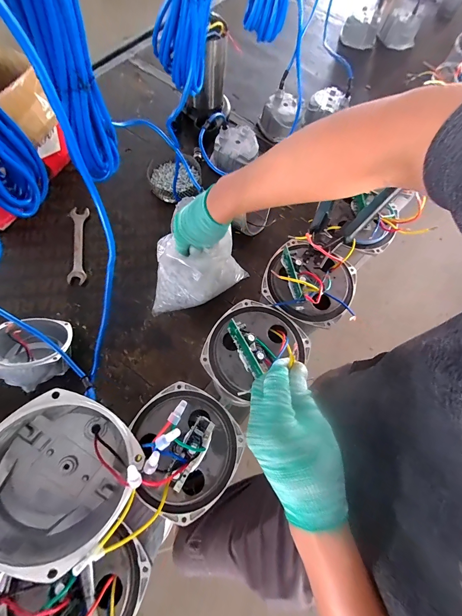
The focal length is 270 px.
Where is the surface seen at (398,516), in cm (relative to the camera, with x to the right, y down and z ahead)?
(14.5, 18.1, 23.6)

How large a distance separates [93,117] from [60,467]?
40.4 cm

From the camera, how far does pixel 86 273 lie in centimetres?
64.6

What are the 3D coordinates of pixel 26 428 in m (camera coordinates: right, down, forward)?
(-0.220, 0.130, 0.292)

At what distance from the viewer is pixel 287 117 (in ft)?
2.562

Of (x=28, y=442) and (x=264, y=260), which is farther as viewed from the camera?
(x=264, y=260)

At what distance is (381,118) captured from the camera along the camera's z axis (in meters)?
0.264

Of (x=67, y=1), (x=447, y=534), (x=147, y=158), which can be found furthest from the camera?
(x=147, y=158)

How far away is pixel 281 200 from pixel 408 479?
0.337m

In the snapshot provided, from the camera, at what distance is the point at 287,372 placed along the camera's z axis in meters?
0.271

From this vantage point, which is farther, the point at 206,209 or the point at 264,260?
the point at 264,260

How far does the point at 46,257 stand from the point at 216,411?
587mm

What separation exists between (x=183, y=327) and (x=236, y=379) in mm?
287

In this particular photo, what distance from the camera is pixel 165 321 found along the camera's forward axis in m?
0.614

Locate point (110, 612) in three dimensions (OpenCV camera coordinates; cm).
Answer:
(-11.7, 29.7, 26.5)

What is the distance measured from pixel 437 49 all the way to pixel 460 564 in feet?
5.054

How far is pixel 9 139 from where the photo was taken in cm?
30.3

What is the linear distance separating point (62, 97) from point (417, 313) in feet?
5.692

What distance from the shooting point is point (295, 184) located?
340mm

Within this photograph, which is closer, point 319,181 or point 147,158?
point 319,181

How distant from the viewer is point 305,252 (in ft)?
1.356

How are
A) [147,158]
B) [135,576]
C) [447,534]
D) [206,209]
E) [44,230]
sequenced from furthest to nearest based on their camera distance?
1. [147,158]
2. [44,230]
3. [206,209]
4. [135,576]
5. [447,534]

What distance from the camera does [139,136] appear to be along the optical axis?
2.765 ft
